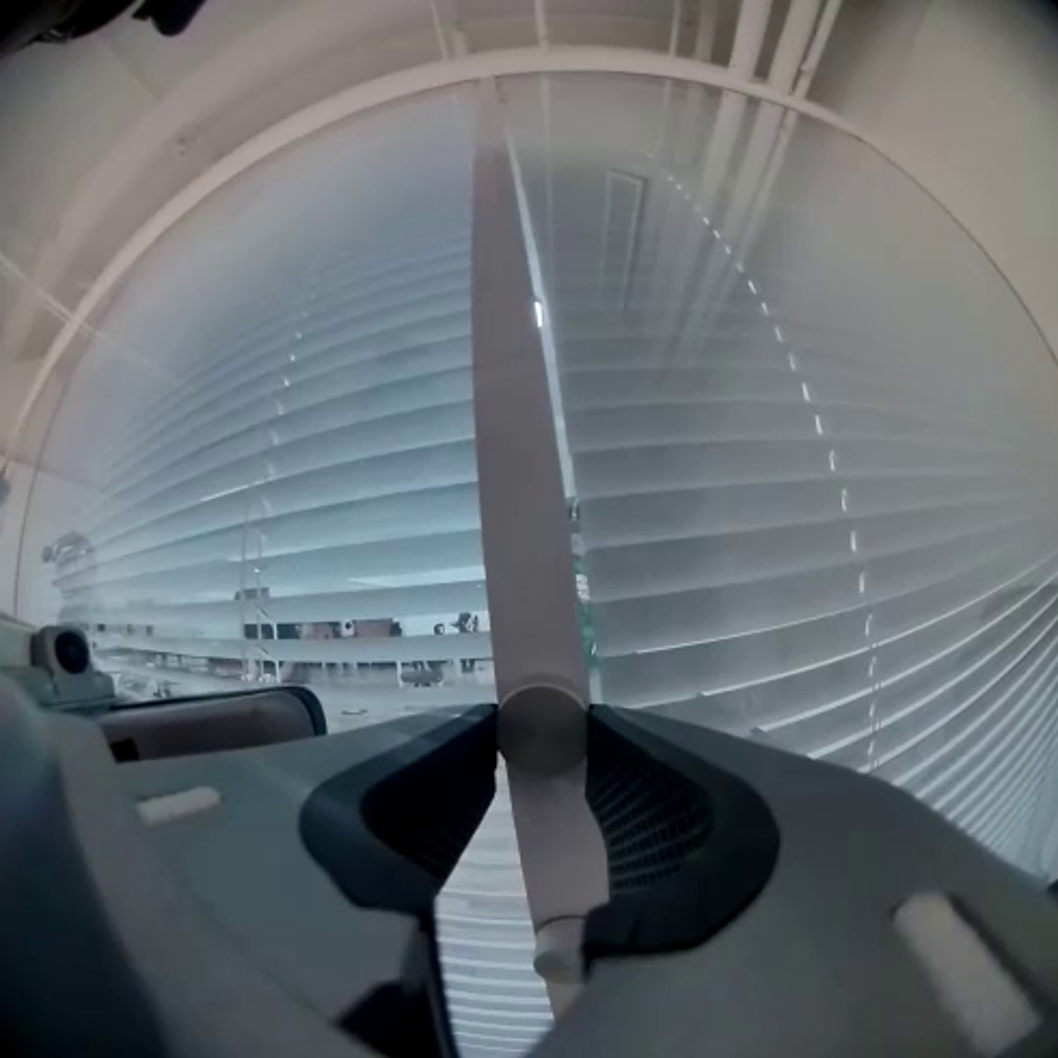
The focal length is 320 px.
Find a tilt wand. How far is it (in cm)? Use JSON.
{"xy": [512, 430], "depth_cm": 11.6}
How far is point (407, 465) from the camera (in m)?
0.173
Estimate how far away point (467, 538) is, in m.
0.161
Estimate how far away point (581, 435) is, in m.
0.160
